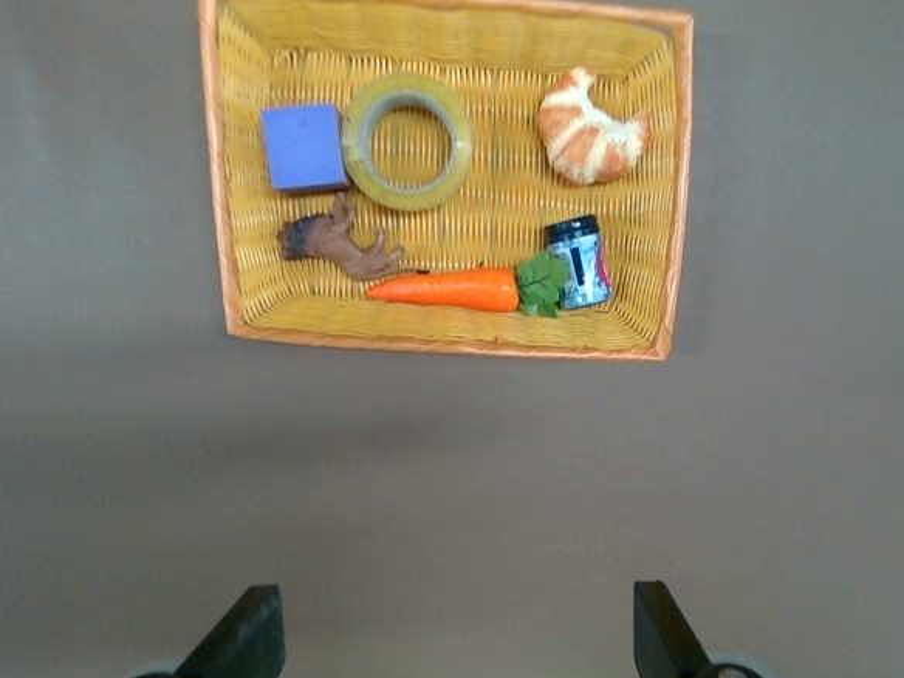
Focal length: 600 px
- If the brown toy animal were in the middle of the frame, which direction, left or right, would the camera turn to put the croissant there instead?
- Right.
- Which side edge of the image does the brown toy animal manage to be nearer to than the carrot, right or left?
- Left.
